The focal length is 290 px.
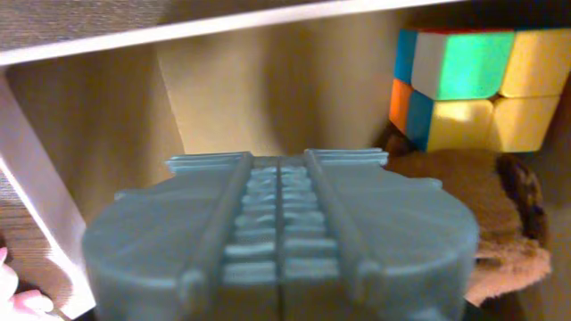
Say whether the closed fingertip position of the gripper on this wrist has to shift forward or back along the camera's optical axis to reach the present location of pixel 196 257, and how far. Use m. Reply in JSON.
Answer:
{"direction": "back", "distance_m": 0.047}

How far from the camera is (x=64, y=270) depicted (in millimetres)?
235

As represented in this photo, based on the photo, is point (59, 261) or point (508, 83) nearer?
point (508, 83)

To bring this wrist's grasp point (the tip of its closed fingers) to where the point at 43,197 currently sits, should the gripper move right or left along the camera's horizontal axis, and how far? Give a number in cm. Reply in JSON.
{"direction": "left", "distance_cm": 7.3}

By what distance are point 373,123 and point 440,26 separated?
5.9cm

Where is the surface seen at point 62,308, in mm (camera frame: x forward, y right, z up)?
(256, -200, -132)

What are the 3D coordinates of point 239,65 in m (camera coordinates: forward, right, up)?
(0.159, -0.026, 0.053)

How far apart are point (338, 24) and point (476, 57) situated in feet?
0.232

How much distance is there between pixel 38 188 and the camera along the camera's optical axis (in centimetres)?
8.6

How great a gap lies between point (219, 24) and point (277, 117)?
109 mm

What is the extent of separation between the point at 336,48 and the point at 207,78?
0.240 feet

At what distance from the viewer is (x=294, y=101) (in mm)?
167

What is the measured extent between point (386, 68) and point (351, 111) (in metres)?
0.030

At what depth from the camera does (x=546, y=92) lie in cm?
10.9

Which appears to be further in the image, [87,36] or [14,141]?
[87,36]

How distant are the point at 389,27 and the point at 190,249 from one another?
148 mm

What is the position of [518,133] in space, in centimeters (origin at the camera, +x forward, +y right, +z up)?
(11.7, 9.5, 1.1)

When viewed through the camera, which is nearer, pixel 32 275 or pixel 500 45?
pixel 500 45

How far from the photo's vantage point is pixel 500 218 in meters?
0.109

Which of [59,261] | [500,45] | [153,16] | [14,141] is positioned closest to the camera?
[14,141]

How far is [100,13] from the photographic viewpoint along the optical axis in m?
0.150

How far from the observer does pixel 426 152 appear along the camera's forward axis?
122mm

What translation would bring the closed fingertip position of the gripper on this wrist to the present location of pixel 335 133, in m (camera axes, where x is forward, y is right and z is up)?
(0.080, 0.031, 0.051)

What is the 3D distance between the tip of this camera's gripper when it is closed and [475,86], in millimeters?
96

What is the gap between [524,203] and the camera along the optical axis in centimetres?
11.2

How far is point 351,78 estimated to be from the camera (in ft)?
0.528

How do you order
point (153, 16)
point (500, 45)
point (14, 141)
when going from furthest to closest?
point (153, 16) → point (500, 45) → point (14, 141)
